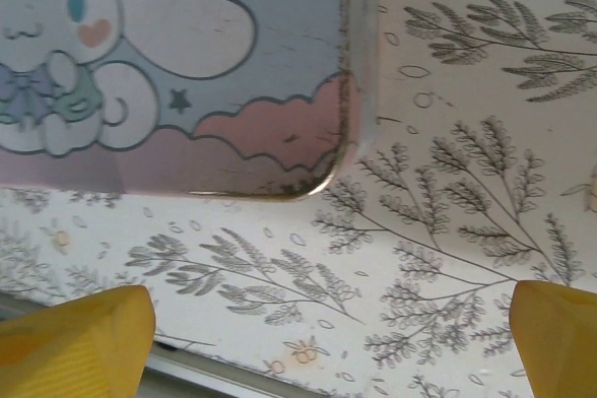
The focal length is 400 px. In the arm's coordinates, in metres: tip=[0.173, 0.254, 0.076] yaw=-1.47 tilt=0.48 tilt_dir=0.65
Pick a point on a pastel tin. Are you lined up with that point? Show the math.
Pastel tin: at (203, 34)
Going straight down, the gripper lands at: (374, 239)
Gap right in the image ≈ -0.025 m
Gap up in the image ≈ 0.063 m
Image right, in the arm's axes = (cos(yaw), sin(yaw)) = (cos(-1.47), sin(-1.47)) = (0.101, -0.995)
Image up, in the arm's axes = (-sin(yaw), cos(yaw)) = (0.995, 0.101)
Move = gap right × image right + gap up × image up = -0.025 × (0.101, -0.995) + 0.063 × (0.995, 0.101) = (0.060, 0.031) m
New position = tip + move = (0.173, 0.254) + (0.060, 0.031) = (0.233, 0.285) m
Length of the move = √(0.060² + 0.031²) = 0.068 m
Lined up (within 0.02 m)? 0.068 ≥ 0.02, so no
